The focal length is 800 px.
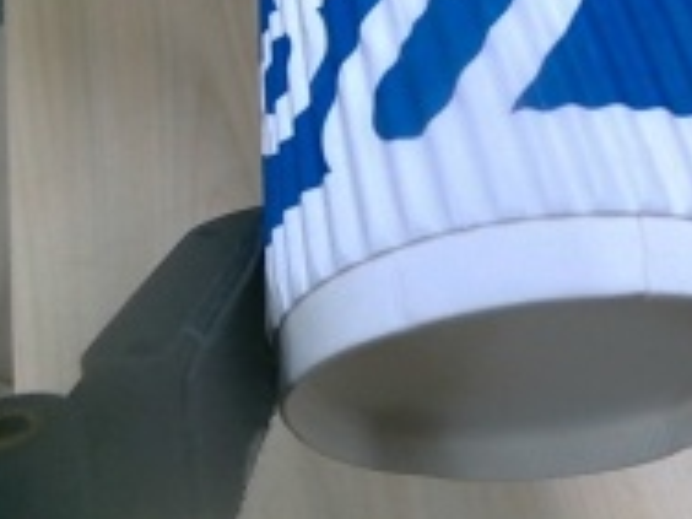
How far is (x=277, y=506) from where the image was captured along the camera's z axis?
22.3cm

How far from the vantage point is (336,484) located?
220mm

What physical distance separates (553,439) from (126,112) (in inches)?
8.88

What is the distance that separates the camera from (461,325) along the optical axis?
0.064 m

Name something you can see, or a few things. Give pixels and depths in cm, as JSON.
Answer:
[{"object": "cup", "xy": [520, 119], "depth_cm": 6.3}]

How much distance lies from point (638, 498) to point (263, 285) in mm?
152

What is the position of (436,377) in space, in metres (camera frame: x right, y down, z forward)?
(0.009, 0.011, 0.075)

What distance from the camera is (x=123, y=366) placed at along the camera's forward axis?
70mm

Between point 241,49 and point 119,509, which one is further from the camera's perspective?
point 241,49

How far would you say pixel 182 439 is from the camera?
7.1 cm

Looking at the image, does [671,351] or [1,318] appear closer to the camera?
[671,351]

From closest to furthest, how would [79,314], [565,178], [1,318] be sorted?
[565,178] < [79,314] < [1,318]

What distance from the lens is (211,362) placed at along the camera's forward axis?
0.244 ft

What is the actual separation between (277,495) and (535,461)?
0.142 metres

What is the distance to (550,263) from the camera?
61 millimetres

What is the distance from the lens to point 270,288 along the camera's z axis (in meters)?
0.078

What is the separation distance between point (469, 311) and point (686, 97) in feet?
0.086

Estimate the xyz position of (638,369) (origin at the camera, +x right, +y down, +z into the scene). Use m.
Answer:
(0.028, 0.011, 0.075)
